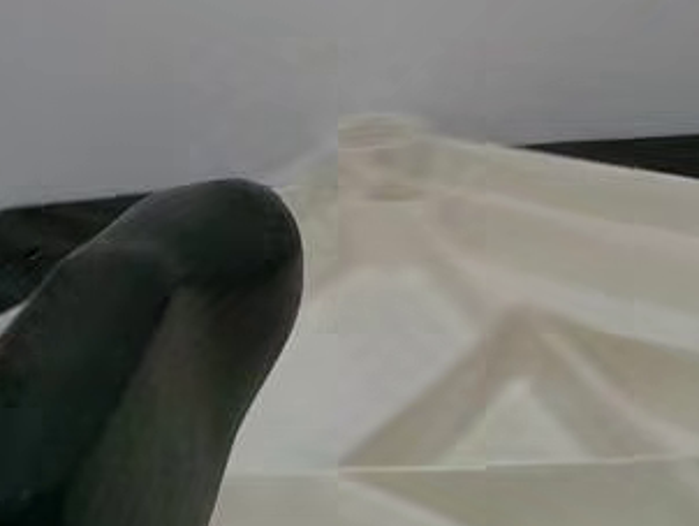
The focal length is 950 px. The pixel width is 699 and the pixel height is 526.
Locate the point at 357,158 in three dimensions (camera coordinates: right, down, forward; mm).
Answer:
(4, -52, 470)

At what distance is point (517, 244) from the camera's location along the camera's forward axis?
1.319ft

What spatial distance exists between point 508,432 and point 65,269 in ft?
0.837

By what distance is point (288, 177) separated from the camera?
0.474 m

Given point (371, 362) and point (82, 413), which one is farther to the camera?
point (371, 362)

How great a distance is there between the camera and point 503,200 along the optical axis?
1.411 ft

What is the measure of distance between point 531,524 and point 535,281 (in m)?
0.137

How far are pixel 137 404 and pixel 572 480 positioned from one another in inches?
8.41

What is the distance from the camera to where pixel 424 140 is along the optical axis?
0.477 m

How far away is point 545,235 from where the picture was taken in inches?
15.82

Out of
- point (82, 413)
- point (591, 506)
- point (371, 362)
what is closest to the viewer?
point (82, 413)

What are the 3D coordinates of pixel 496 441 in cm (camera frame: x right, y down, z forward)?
(4.8, 5.7, 31.1)

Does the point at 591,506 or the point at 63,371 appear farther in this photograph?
the point at 591,506

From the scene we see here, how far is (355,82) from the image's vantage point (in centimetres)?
53.1

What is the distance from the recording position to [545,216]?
41.3 cm

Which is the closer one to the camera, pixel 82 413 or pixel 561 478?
pixel 82 413

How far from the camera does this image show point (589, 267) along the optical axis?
0.379 meters

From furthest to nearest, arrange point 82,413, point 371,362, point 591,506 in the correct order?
1. point 371,362
2. point 591,506
3. point 82,413

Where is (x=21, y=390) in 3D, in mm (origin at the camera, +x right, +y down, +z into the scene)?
(-21, 8, 67)

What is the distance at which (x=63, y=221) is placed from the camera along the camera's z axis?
1.847ft

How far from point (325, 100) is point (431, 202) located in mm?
129

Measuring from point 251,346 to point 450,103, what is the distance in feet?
1.491

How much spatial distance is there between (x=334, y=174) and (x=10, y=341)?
39.5 centimetres
